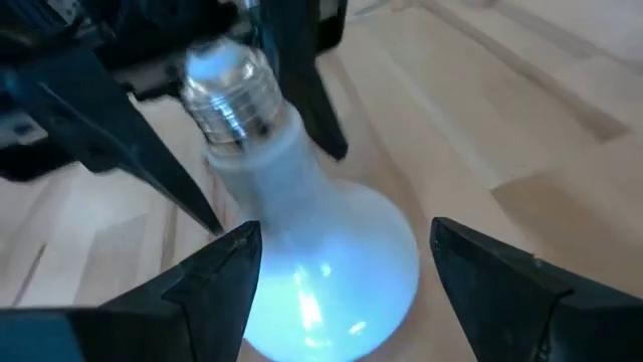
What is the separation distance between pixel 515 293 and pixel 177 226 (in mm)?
218

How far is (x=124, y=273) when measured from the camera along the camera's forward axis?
21.9cm

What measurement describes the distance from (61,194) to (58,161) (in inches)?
7.42

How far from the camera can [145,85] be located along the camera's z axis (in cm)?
14.7

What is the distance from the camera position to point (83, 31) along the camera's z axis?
5.03 inches

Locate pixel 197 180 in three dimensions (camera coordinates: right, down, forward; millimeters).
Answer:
(-98, -2, 263)

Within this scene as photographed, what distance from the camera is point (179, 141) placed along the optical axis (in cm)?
30.8

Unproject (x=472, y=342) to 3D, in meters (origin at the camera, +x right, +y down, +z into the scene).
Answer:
(0.043, 0.044, 0.090)

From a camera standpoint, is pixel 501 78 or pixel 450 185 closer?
pixel 450 185

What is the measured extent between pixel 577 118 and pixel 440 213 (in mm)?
109

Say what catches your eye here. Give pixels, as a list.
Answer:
- globe [312, 272]

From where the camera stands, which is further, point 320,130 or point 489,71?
point 489,71

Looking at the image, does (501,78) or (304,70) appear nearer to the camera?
(304,70)

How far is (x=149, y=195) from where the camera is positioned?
0.264 metres

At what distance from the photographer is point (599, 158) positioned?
7.00 inches

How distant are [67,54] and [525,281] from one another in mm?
153

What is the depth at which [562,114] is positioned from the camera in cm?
20.4

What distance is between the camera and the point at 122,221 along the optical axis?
0.829 feet
